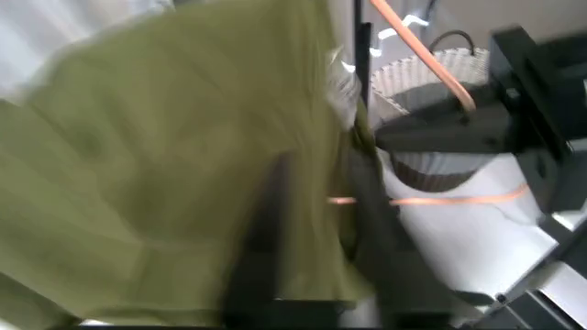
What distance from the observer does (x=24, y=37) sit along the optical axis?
876 mm

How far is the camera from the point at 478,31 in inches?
56.65

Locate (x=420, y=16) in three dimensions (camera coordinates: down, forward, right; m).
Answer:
(-0.891, 1.734, 0.761)

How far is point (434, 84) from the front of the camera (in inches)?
43.76

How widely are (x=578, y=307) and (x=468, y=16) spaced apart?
5.071ft

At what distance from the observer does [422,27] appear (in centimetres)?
173.3

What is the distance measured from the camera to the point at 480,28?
4.673ft

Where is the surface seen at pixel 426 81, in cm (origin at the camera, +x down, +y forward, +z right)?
(-32.3, 110.6, 50.7)

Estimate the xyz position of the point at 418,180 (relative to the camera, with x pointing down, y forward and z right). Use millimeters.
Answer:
(51, 1153, 494)

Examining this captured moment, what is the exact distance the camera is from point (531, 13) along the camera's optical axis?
3.993 ft

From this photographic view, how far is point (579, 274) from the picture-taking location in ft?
1.119

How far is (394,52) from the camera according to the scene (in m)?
1.695

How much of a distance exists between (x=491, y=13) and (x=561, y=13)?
270mm

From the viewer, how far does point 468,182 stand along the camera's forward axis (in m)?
1.156
